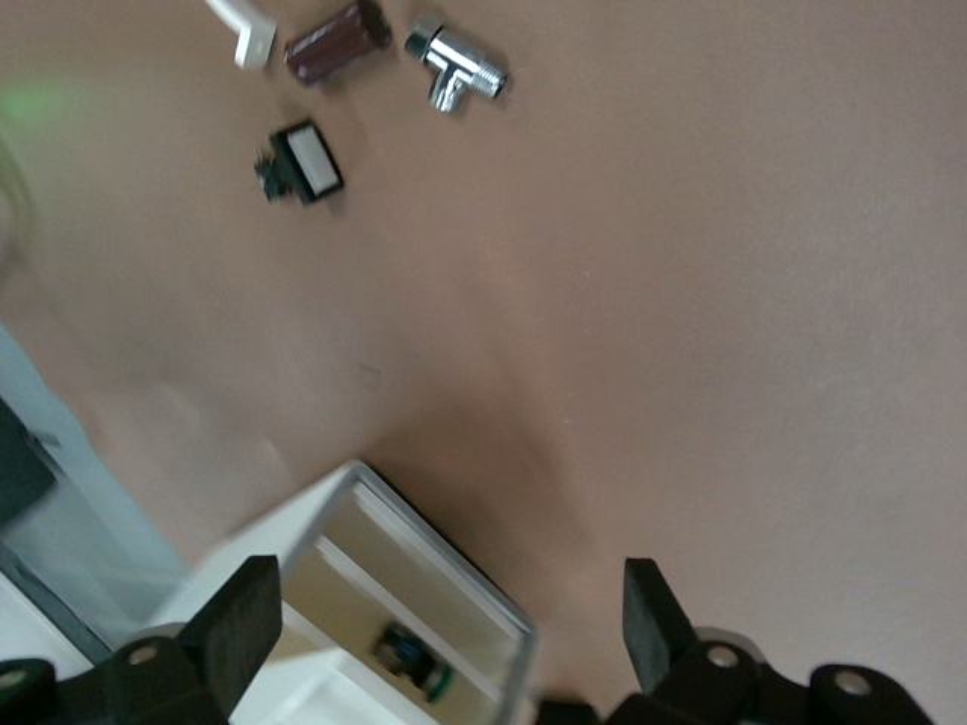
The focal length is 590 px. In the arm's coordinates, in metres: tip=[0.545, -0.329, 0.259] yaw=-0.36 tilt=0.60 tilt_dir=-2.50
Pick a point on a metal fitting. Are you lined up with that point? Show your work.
Metal fitting: pixel (461, 67)
Where the gripper would land if it went straight down: (614, 248)
Gap right in the image ≈ -0.092 m
Gap up in the image ≈ 0.103 m
Image right, in the arm's axes = (cos(yaw), sin(yaw)) = (cos(-0.36), sin(-0.36)) = (0.936, -0.352)
Image up, in the arm's axes = (-sin(yaw), cos(yaw)) = (0.352, 0.936)
Move = gap right × image right + gap up × image up = -0.092 × (0.936, -0.352) + 0.103 × (0.352, 0.936) = (-0.050, 0.129) m
Goal = tip + move = (0.545, -0.329) + (-0.050, 0.129) = (0.495, -0.200) m
Distance to move = √((-0.050)² + 0.129²) = 0.138 m
Lined up (within 0.02 m)? 0.138 ≥ 0.02, so no
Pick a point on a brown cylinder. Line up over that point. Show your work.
Brown cylinder: pixel (357, 30)
Where the gripper would land if it went straight down: (614, 248)
Gap right in the image ≈ -0.152 m
Gap up in the image ≈ 0.121 m
Image right, in the arm's axes = (cos(yaw), sin(yaw)) = (cos(-0.36), sin(-0.36)) = (0.936, -0.352)
Image up, in the arm's axes = (-sin(yaw), cos(yaw)) = (0.352, 0.936)
Move = gap right × image right + gap up × image up = -0.152 × (0.936, -0.352) + 0.121 × (0.352, 0.936) = (-0.100, 0.167) m
Goal = tip + move = (0.545, -0.329) + (-0.100, 0.167) = (0.445, -0.162) m
Distance to move = √((-0.100)² + 0.167²) = 0.195 m
Lined up to begin with (within 0.02 m)? 0.195 ≥ 0.02, so no
